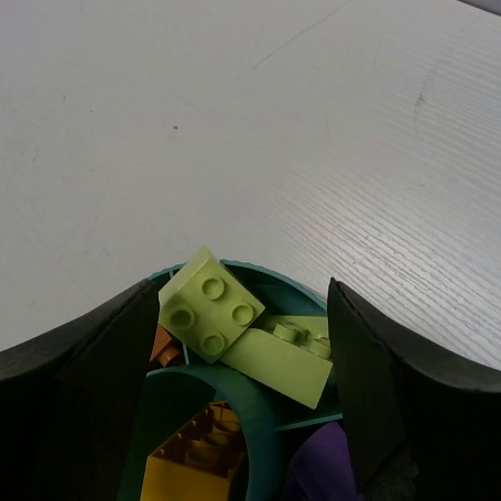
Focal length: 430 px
Prompt: Find a yellow brick. Give the pixel, then the depth in metres.
Response: (188, 469), 0.150 m

